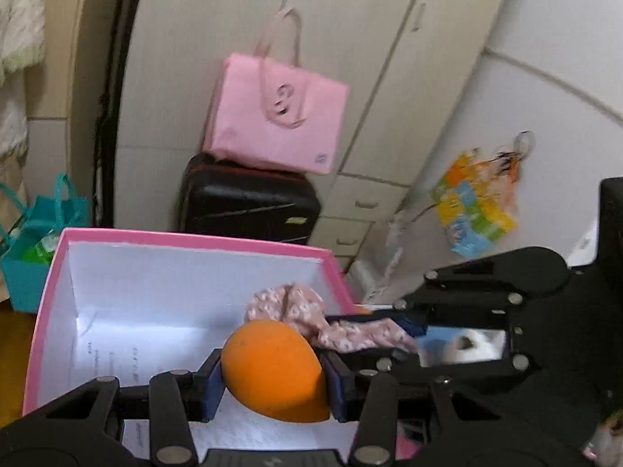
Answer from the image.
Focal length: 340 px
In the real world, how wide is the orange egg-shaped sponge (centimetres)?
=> roughly 3.8 centimeters
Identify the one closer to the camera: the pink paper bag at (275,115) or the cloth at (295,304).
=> the cloth
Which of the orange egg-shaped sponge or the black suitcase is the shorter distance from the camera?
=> the orange egg-shaped sponge
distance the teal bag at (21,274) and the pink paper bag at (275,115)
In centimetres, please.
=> roughly 71.4 centimeters
